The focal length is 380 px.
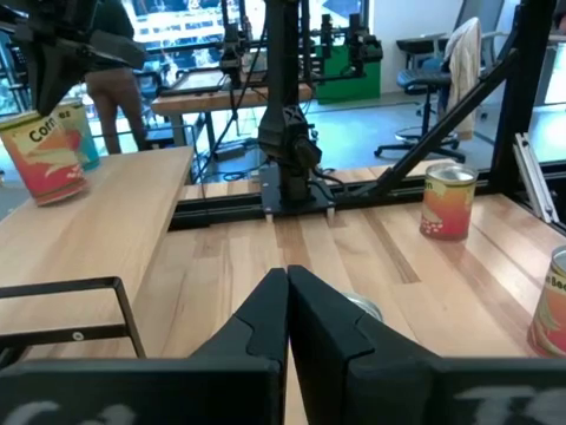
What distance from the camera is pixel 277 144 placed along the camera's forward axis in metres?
0.621

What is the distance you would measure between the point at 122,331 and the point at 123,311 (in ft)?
0.054

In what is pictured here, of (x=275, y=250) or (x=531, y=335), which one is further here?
(x=275, y=250)

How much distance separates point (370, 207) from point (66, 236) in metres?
0.504

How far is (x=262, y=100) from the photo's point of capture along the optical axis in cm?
185.6

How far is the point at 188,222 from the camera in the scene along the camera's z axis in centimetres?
66.8

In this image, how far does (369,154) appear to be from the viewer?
3186 millimetres

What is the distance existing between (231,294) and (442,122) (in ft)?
1.457

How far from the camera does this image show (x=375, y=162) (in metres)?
3.012

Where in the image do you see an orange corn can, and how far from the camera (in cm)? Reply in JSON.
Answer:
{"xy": [45, 149], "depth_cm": 39.9}

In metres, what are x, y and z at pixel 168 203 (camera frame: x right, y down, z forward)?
(-0.127, -0.010, 0.412)

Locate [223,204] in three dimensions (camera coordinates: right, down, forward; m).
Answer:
(-0.111, -0.014, 0.703)

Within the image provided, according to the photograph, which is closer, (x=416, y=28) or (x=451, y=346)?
(x=451, y=346)

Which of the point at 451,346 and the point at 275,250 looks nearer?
the point at 451,346

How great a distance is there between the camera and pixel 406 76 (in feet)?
10.154

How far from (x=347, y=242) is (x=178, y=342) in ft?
0.968

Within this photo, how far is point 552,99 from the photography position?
3.955 m

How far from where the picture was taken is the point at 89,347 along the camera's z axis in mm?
423
